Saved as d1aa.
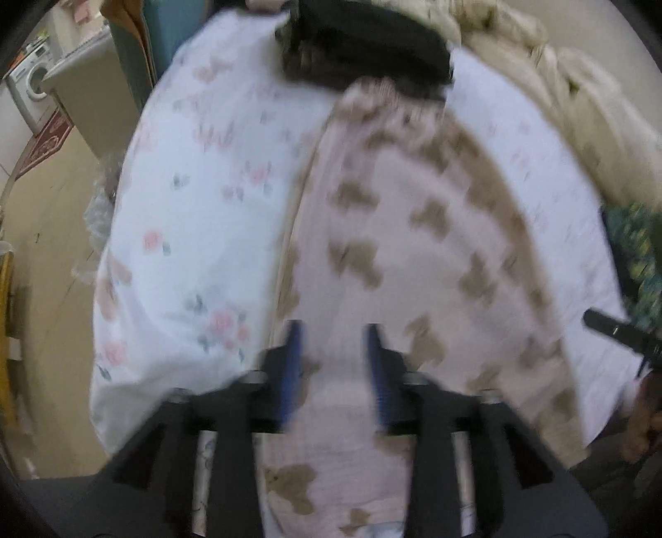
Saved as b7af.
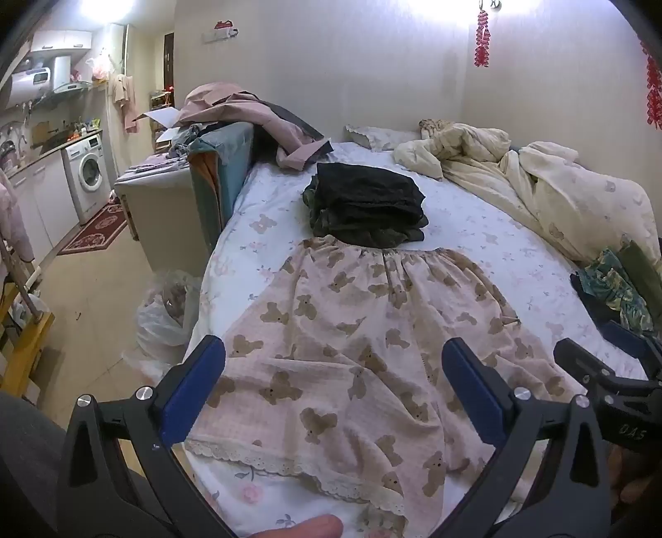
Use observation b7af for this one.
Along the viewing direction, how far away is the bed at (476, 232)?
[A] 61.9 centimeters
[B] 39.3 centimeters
A
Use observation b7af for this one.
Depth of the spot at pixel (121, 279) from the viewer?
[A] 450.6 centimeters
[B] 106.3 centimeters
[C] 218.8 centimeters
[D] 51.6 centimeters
B
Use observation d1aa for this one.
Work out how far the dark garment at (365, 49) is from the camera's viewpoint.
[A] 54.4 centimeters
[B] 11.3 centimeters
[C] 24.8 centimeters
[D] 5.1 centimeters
C
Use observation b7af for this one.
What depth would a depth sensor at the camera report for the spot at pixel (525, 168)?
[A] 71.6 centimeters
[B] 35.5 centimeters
A
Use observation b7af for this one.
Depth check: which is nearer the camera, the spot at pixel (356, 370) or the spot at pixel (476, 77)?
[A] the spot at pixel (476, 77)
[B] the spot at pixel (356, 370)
B
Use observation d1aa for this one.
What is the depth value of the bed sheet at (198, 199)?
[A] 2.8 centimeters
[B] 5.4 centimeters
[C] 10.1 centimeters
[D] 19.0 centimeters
D
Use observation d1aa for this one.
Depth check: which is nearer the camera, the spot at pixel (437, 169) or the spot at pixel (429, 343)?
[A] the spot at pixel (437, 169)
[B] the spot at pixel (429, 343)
B
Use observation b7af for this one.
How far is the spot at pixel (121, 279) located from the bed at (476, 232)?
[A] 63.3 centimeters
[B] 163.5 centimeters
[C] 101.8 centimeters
B
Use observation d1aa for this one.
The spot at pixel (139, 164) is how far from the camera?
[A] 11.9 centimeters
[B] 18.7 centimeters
B
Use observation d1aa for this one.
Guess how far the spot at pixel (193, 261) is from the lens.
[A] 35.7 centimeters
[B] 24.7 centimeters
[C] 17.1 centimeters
C
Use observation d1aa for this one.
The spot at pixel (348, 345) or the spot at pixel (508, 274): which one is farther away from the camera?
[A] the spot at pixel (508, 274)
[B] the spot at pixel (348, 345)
A
